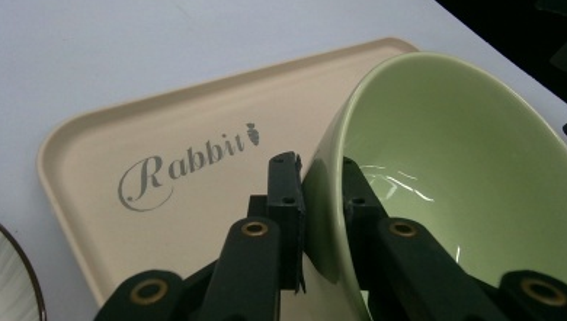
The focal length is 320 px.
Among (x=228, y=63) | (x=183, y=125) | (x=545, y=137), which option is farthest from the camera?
(x=228, y=63)

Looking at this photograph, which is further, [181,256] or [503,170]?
[181,256]

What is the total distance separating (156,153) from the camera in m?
0.193

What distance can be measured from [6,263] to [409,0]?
547 mm

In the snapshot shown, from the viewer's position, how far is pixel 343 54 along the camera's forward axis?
12.55 inches

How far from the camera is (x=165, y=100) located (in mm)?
209

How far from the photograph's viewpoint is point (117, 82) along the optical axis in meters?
0.216

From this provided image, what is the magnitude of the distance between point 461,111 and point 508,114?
0.051ft

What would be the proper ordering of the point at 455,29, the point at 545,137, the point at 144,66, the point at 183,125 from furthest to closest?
the point at 455,29 > the point at 144,66 > the point at 183,125 > the point at 545,137

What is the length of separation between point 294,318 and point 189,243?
2.67 inches

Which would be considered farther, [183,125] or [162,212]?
[183,125]

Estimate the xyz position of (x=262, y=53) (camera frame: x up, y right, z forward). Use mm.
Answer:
(98, -19, 288)

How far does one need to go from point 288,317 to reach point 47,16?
26.6 cm

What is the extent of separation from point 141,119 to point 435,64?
0.562ft

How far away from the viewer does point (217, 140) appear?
0.702 feet

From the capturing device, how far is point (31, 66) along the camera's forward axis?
0.656 ft

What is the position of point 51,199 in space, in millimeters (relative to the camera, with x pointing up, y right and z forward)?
(-19, -111, 148)

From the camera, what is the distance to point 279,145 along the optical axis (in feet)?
0.753

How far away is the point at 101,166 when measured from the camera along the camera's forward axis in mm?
176

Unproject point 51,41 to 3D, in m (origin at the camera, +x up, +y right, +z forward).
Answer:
(0.084, -0.162, 0.216)

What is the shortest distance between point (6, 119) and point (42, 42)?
7.0 cm

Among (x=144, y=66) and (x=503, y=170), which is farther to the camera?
(x=144, y=66)

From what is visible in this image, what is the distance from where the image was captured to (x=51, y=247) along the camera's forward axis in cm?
14.7
